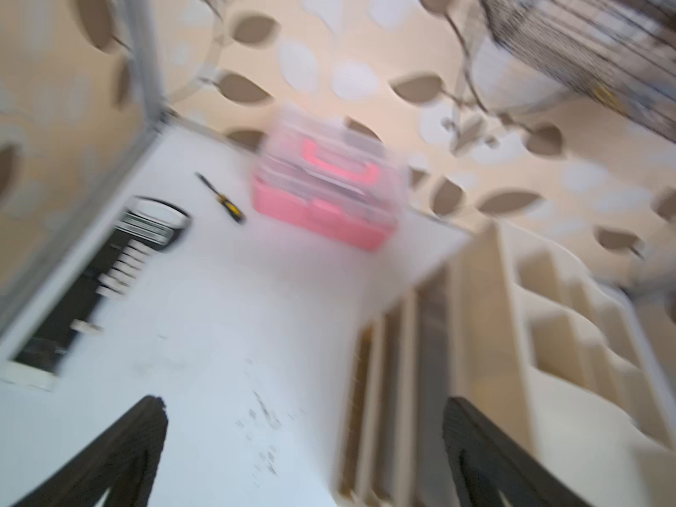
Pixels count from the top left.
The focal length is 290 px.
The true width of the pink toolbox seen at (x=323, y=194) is 0.26 m.
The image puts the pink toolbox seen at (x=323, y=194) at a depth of 0.47 m.
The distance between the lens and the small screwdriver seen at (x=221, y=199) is 0.51 m.
